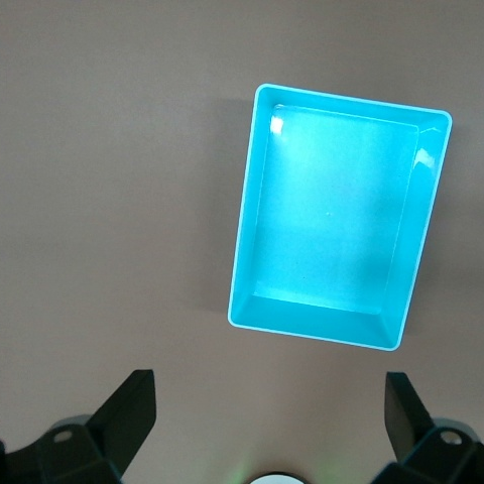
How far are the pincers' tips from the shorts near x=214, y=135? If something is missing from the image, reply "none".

none

